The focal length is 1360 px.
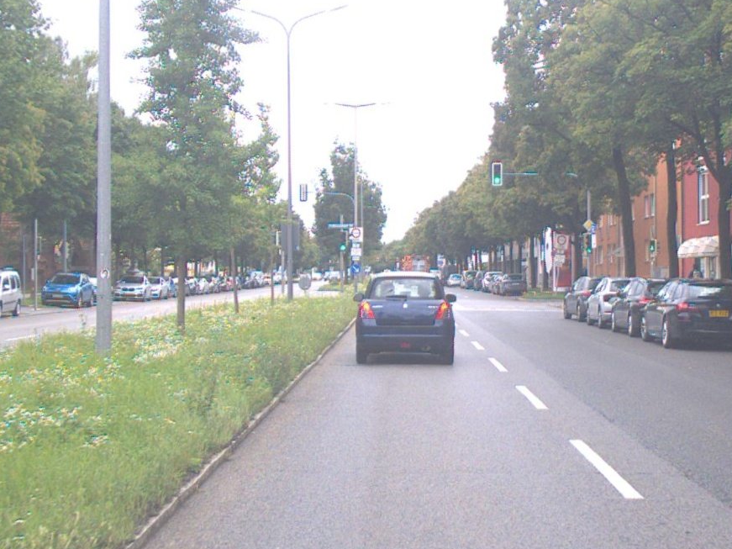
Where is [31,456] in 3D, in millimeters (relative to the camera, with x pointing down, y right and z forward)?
(1046, -2009, 8261)

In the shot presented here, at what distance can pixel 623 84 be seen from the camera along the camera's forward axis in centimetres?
3756

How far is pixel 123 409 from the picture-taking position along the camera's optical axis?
434 inches

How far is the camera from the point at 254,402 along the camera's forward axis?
13.8 metres

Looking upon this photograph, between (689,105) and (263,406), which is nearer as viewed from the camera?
(263,406)

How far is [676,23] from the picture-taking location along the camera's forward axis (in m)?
35.3

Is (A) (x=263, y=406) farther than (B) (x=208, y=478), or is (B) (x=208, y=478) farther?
(A) (x=263, y=406)

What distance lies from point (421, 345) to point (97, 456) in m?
13.6

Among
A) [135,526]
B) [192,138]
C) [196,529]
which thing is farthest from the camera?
[192,138]

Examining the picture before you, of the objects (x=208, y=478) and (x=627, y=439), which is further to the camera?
(x=627, y=439)

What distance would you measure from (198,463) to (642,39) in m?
29.4

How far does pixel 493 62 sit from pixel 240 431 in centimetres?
3869

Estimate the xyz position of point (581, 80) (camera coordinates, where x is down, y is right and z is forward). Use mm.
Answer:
(-4903, 5713, 35718)

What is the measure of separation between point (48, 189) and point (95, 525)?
209 feet

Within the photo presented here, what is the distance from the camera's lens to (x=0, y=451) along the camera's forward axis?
8498 millimetres

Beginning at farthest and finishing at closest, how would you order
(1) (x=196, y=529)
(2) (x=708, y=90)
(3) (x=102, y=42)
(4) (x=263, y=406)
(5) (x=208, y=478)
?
(2) (x=708, y=90) → (3) (x=102, y=42) → (4) (x=263, y=406) → (5) (x=208, y=478) → (1) (x=196, y=529)

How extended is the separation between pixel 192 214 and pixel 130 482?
15638 mm

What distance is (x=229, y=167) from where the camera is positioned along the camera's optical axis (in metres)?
23.0

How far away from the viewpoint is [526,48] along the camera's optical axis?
47352 mm

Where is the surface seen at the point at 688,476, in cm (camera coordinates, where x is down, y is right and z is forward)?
(146, 245, 1023)

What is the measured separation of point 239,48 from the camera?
954 inches

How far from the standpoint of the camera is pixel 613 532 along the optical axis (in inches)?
320

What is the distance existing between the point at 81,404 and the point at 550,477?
3.79 metres
